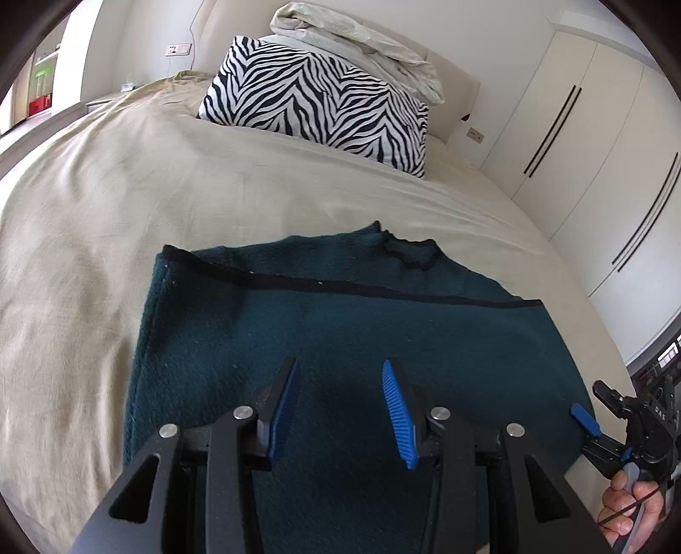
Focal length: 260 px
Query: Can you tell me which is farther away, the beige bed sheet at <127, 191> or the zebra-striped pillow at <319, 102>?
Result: the zebra-striped pillow
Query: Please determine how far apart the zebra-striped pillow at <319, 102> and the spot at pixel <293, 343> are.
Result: about 546 mm
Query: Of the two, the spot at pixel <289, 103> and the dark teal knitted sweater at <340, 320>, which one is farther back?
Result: the spot at pixel <289, 103>
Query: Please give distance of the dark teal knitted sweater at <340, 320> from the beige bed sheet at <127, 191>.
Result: about 262 mm
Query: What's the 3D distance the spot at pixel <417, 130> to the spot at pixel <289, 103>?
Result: about 325 mm
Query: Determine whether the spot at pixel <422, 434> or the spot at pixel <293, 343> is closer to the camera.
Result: the spot at pixel <422, 434>
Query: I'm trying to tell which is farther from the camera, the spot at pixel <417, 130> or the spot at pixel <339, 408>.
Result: the spot at pixel <417, 130>
